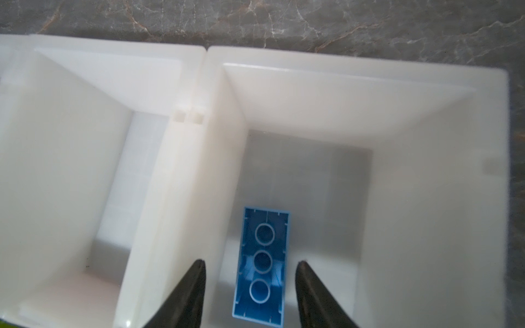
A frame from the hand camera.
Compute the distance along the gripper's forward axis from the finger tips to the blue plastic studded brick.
1.3 cm more.

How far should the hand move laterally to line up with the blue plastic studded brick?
Something like 0.7 cm to the right.

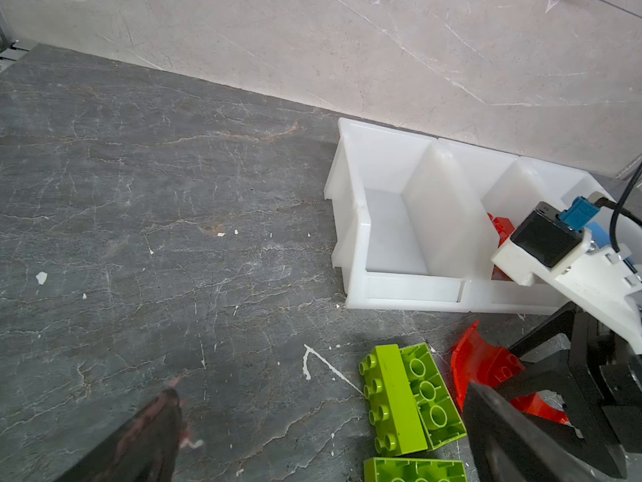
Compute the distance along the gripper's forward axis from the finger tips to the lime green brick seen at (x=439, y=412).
7.7 cm more.

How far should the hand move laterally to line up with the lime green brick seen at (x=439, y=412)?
Something like 8.4 cm to the right.

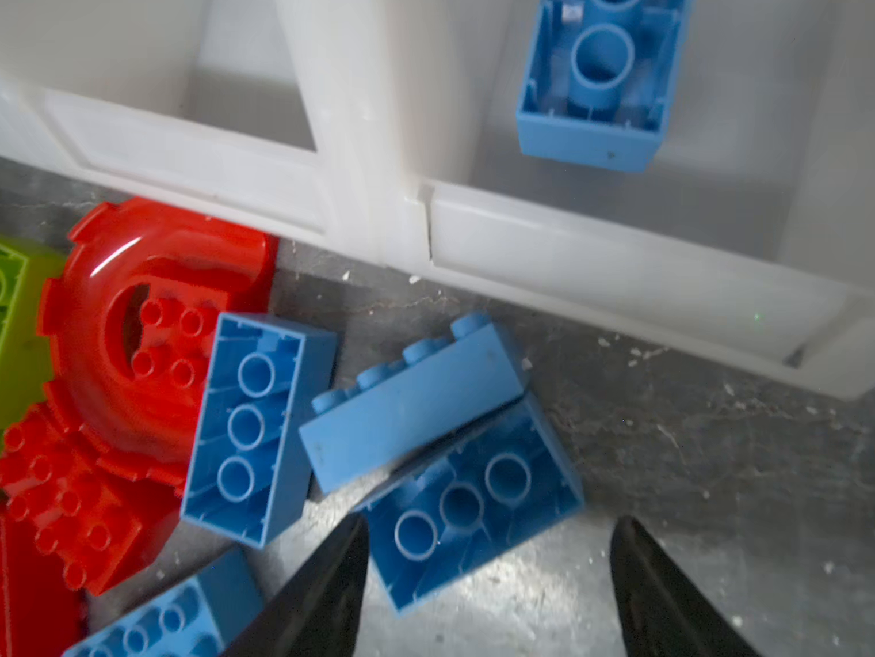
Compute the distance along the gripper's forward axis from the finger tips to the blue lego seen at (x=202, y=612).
1.3 cm more.

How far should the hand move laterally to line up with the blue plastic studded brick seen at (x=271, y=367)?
Something like 6.9 cm to the left.

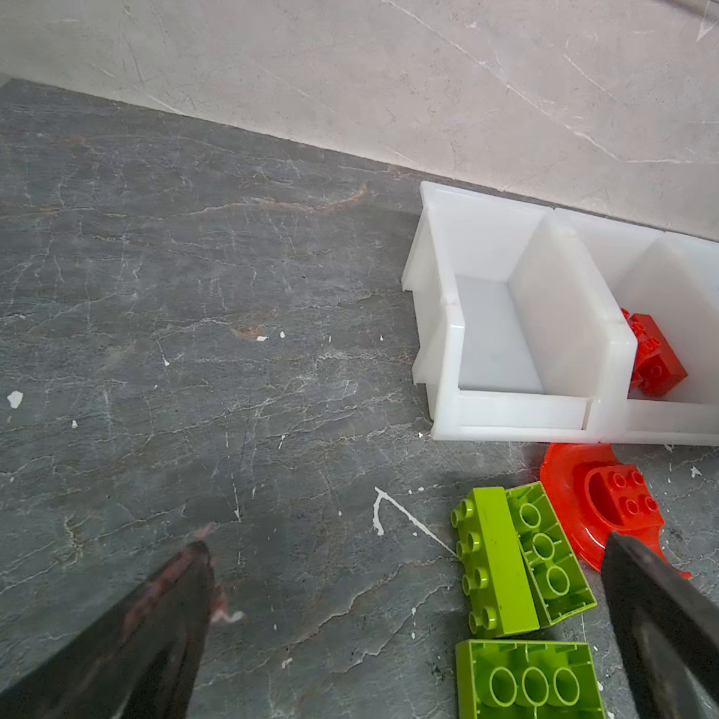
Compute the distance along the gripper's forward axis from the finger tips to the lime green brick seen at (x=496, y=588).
6.2 cm more.

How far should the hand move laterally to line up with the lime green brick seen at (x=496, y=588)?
Something like 4.1 cm to the right.

